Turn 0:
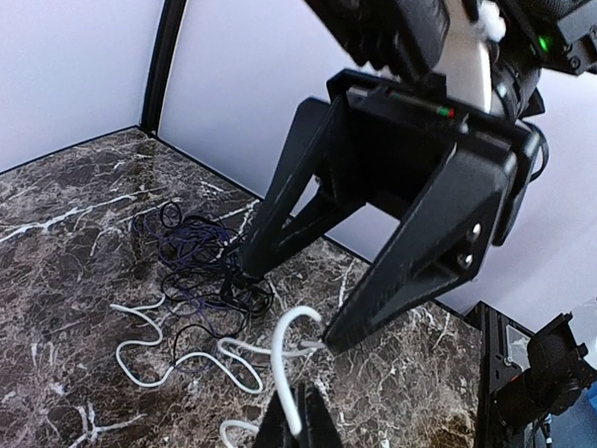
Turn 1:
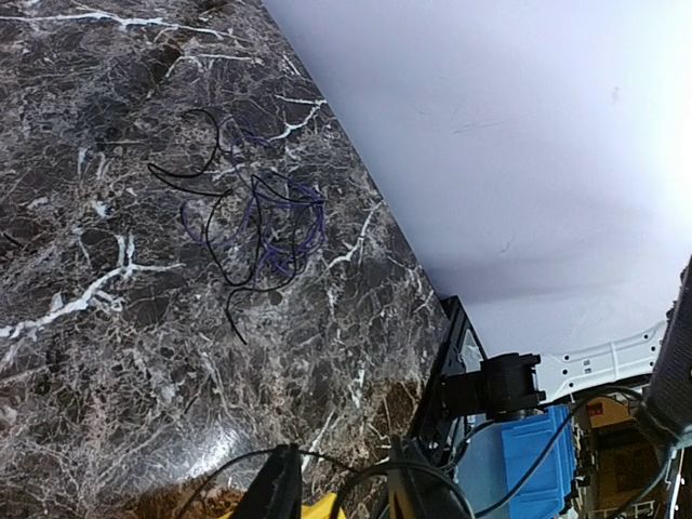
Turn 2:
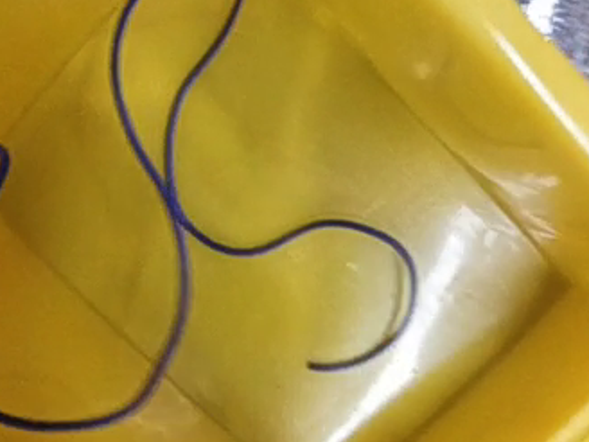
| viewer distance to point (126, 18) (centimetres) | 15.3 |
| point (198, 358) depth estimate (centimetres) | 16.5 |
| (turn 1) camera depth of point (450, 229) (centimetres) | 61.8 |
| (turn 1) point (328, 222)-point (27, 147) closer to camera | point (27, 147) |
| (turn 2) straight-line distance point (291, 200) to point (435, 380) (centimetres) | 6.5 |
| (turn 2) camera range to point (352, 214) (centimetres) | 16.1 |
